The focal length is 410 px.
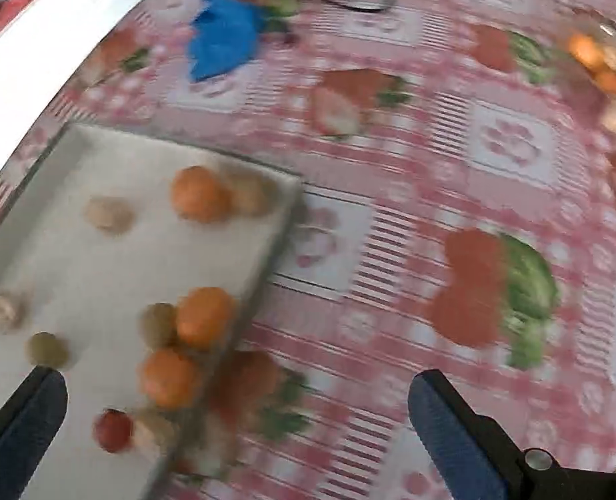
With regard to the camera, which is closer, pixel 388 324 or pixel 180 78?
pixel 388 324

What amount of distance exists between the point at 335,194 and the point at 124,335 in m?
0.17

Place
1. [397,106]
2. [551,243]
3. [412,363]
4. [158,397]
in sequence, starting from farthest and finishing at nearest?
[397,106] → [551,243] → [412,363] → [158,397]

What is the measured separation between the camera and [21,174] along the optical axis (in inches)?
11.68

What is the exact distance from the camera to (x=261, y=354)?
23.6 centimetres

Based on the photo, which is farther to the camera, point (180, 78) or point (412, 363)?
point (180, 78)

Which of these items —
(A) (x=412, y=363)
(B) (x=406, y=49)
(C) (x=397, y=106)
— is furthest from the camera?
(B) (x=406, y=49)

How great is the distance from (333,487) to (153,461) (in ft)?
0.34

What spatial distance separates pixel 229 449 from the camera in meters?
0.21

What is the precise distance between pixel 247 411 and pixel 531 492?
0.18m

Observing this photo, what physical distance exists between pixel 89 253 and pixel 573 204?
364 millimetres

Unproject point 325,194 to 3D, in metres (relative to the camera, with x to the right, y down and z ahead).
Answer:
(0.012, -0.038, 0.282)

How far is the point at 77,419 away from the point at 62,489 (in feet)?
0.17

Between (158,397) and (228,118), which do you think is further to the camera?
(228,118)

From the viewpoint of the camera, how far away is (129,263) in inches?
10.52

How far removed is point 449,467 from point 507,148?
0.27 m

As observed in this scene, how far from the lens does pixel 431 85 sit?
320 millimetres

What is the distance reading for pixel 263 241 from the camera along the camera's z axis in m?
0.27

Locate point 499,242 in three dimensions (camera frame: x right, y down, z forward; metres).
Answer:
(0.128, -0.005, 0.254)

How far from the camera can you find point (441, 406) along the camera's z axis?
0.309 ft

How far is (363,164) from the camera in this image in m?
0.29

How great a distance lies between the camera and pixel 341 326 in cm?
24.0

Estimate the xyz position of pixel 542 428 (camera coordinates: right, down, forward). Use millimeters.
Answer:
(143, 102, 199)
